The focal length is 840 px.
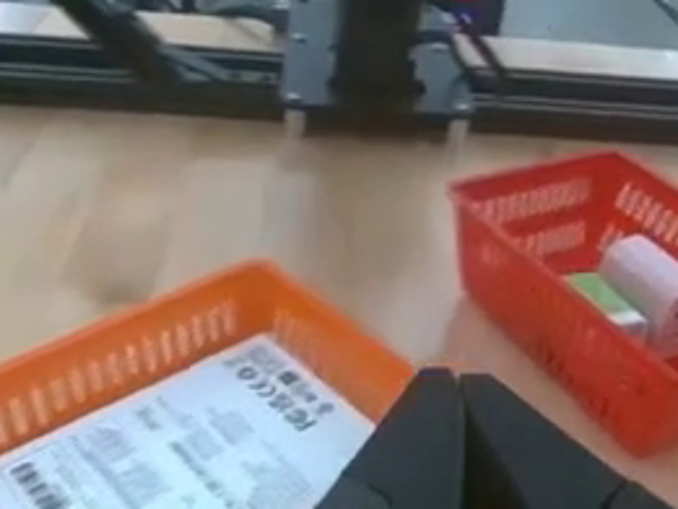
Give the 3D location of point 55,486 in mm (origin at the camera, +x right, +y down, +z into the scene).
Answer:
(-87, 72, 265)

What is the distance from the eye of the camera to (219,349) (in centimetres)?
32.7

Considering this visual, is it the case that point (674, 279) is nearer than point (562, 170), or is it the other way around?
point (674, 279)

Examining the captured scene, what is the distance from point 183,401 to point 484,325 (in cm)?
16.2

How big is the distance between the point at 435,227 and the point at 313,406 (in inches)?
7.82

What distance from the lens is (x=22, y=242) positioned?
1.419ft

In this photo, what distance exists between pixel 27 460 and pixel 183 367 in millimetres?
66

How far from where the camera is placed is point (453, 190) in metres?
0.396

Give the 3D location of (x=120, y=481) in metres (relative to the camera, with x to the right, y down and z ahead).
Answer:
(-0.068, 0.071, 0.268)

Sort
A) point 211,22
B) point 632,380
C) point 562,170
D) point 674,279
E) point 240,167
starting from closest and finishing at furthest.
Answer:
point 632,380, point 674,279, point 562,170, point 240,167, point 211,22

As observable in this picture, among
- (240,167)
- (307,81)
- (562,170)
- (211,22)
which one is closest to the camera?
(562,170)

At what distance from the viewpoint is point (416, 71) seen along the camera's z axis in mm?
563

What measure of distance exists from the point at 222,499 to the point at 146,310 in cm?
7.7

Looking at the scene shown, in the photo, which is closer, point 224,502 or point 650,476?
point 224,502

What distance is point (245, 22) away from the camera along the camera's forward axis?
0.703 metres

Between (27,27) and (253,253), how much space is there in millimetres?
335

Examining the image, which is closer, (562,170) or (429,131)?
(562,170)

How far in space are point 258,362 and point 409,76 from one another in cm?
29.4

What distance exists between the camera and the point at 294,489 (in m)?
0.268

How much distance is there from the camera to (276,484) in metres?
0.270

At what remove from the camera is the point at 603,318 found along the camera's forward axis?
0.328m

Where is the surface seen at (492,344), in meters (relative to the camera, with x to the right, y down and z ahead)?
(0.072, 0.042, 0.390)

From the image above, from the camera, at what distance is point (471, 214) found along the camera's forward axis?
0.382m
